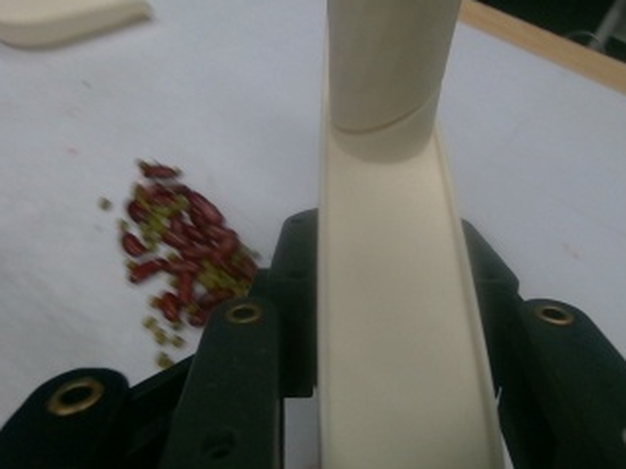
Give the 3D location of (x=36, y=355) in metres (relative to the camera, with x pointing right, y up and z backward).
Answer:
(-0.107, -0.047, -0.172)

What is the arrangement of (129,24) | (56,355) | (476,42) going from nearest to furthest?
(56,355) < (129,24) < (476,42)

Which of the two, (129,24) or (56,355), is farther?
(129,24)

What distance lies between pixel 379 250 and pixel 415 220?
0.010m

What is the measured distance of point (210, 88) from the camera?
28.5 cm

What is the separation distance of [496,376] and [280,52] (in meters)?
0.297

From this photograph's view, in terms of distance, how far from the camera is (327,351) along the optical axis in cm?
7.3

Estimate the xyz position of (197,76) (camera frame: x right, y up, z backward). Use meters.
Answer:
(-0.077, 0.106, -0.292)

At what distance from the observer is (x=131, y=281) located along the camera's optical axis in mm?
194

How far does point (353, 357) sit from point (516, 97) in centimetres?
29.8

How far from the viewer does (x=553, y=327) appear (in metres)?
0.067

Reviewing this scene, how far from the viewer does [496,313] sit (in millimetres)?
77

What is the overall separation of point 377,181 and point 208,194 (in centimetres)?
15.2

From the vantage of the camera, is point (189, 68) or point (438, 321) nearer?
point (438, 321)

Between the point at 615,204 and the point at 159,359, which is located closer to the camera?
the point at 159,359

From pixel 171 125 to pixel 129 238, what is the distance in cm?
8.5

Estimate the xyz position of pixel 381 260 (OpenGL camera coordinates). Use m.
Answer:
(0.013, -0.005, -0.082)

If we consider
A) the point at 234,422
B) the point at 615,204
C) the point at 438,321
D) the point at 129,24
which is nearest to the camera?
the point at 234,422

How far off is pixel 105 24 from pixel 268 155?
168 mm

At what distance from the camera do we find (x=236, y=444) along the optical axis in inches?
1.96

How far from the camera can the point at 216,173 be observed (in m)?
0.238

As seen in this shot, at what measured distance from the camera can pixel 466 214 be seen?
9.13 inches

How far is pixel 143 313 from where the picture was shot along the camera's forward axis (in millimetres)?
185
